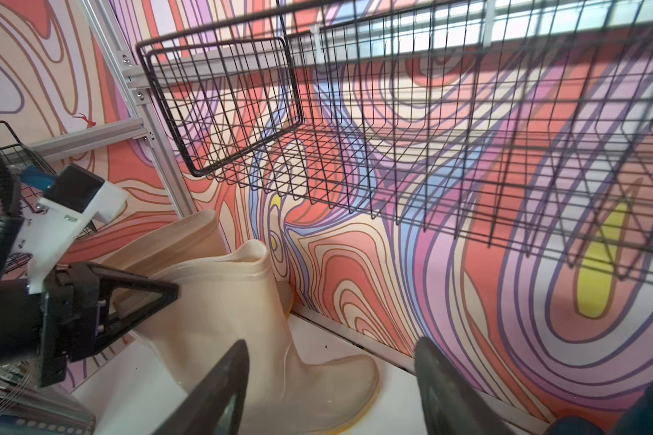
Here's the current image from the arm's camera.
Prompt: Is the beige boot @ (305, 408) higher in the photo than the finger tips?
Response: no

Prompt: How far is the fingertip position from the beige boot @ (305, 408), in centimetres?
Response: 34.4 cm

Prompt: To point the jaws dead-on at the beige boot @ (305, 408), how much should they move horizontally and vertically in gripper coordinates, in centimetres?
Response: left: 4.2 cm, then down: 31.1 cm

